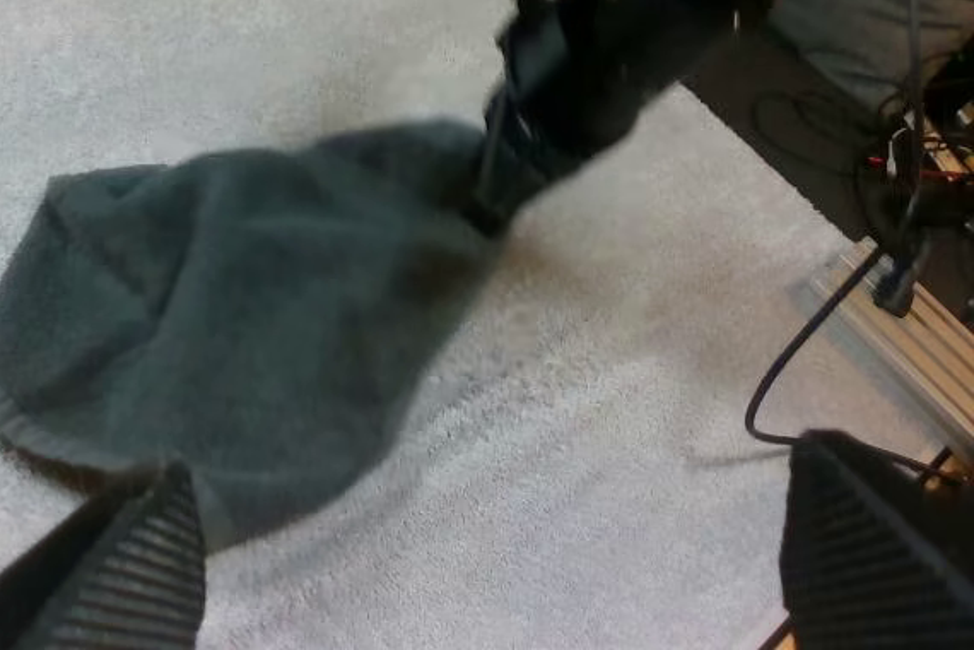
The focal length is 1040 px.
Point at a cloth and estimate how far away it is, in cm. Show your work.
Pixel: (234, 315)
Edge pixels: (50, 186), (417, 377)
Apparent size = √((417 − 50)² + (377 − 186)²) = 414 px
Real size ≈ 20.1 cm
Depth = focal length × real size ÷ apparent size = 1040 × 20.1 ÷ 414 = 50.5 cm
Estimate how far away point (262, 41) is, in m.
0.65
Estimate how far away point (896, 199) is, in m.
1.16
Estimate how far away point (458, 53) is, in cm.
70.3
